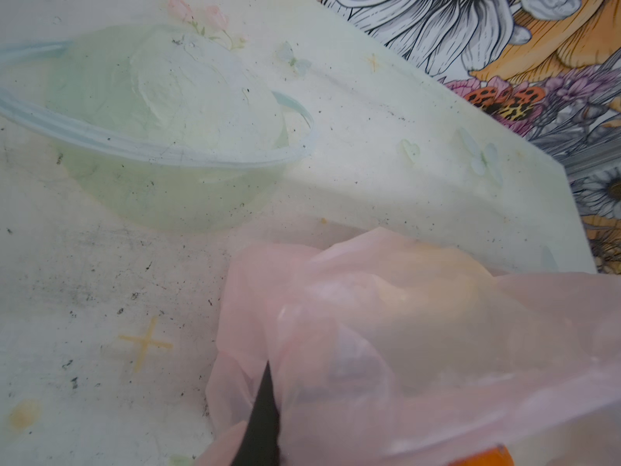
Prompt: Work out how far point (486, 160) is from the camera's viewpoint. Roughly is fine.
Response: 0.49 m

Prompt: distance from camera to point (571, 152)? Roughly is fine.
Response: 0.68 m

Prompt: does the camera sit more than 0.31 m from point (44, 36)
Return a boolean.
Response: False

Prompt: Work out how far point (208, 153) is from the camera's viewpoint. Roughly is fine.
Response: 0.22 m

Prompt: I want to know how far point (549, 242) is from the camera. Roughly is fine.
Response: 0.52 m

Prompt: whats closer to the camera point (259, 83) or point (207, 179)
Response: Point (207, 179)

